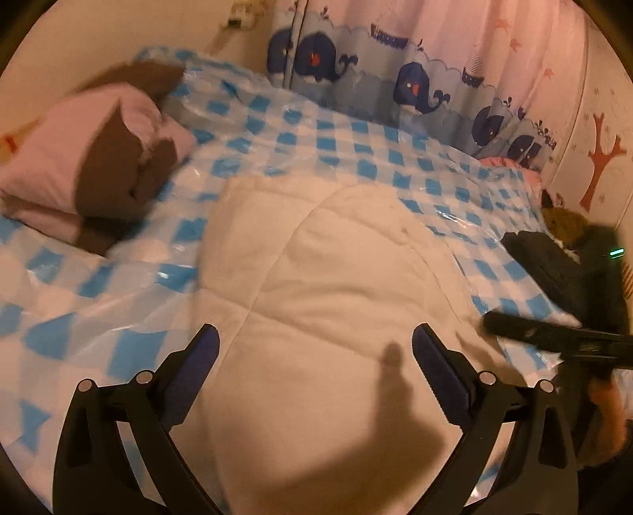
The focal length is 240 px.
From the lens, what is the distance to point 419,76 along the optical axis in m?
0.708

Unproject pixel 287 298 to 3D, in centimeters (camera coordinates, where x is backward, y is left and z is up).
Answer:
(-13.3, 1.5, -2.2)

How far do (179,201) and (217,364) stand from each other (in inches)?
13.00

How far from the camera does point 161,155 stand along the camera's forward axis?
32.1 centimetres

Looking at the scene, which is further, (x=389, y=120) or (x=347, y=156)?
(x=389, y=120)

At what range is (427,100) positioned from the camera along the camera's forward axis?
2.554 ft

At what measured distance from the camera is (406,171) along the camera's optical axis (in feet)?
2.164

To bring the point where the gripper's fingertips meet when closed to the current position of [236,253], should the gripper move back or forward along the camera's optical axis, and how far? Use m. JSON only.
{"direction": "forward", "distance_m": 0.025}

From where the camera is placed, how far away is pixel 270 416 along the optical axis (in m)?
0.095

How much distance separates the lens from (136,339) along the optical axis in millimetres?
174

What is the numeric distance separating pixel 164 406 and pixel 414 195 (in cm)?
67.7

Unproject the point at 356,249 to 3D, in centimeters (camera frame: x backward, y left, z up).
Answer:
(-15.5, -2.6, 0.6)

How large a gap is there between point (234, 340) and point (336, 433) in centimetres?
7.2

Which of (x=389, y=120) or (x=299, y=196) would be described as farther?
(x=389, y=120)

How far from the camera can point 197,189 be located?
391 millimetres

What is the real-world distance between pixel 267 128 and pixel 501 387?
2.283 ft

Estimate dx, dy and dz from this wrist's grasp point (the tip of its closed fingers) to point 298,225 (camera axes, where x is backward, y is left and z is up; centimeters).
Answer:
(-3.1, 1.0, 5.7)

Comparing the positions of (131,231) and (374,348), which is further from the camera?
(131,231)

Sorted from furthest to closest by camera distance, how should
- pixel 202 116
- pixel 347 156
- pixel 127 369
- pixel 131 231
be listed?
pixel 347 156
pixel 202 116
pixel 131 231
pixel 127 369

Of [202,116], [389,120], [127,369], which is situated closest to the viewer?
[127,369]

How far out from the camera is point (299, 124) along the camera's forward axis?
0.662 metres

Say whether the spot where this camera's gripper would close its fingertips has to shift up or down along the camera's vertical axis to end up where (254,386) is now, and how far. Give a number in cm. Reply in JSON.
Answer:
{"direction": "down", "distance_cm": 2.7}

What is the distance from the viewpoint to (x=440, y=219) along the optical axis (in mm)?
560

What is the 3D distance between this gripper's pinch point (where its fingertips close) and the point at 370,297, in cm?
3.5

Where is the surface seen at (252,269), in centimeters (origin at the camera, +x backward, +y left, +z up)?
(-14.6, 3.8, -0.6)

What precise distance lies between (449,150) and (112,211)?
107.6 centimetres

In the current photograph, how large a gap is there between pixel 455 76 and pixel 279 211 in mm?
1100
